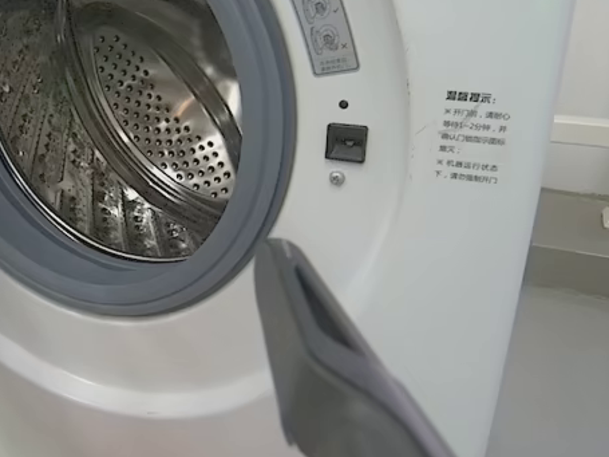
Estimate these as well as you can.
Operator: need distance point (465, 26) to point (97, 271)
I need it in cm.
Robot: Somewhere around 33.9 centimetres.
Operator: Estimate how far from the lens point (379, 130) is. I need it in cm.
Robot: Around 38.5 centimetres.
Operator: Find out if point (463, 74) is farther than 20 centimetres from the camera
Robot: Yes.
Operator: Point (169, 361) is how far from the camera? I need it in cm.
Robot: 50.6 centimetres or so.
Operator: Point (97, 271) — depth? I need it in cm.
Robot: Estimated at 53.0 centimetres.
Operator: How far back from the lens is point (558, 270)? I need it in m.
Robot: Approximately 1.195 metres.
